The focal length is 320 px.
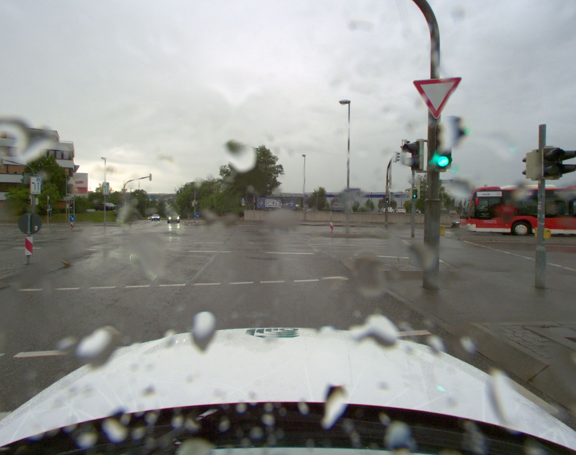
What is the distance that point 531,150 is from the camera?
6.98 m

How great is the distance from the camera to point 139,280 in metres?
7.04

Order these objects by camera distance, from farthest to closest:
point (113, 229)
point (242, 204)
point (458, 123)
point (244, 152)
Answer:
point (244, 152) → point (242, 204) → point (113, 229) → point (458, 123)

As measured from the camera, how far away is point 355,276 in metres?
7.35

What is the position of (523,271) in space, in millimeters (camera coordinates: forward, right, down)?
(8592, 5850, 1060)

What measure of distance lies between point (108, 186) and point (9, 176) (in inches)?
1283

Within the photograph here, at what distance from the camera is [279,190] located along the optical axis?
1964 inches

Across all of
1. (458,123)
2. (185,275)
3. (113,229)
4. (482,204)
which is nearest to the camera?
(458,123)

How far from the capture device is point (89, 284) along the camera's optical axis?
6.68 m

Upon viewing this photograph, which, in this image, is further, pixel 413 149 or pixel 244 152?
pixel 244 152

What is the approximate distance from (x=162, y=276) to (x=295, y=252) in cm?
522

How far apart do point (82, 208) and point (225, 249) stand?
56.1 meters

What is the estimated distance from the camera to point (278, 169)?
5004cm

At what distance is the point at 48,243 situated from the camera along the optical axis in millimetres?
8523

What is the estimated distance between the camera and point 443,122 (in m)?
5.98

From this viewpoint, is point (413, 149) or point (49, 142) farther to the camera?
point (49, 142)

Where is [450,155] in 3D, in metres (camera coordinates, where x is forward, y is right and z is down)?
(6.22, 3.03, -1.34)

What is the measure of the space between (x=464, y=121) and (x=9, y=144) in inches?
2835

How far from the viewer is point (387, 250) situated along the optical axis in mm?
12445

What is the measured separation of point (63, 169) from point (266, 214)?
38.5 meters

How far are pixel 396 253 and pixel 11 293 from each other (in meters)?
11.4

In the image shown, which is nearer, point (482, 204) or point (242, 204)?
point (482, 204)

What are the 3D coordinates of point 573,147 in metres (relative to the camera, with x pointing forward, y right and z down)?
(2.99, 2.51, -0.71)
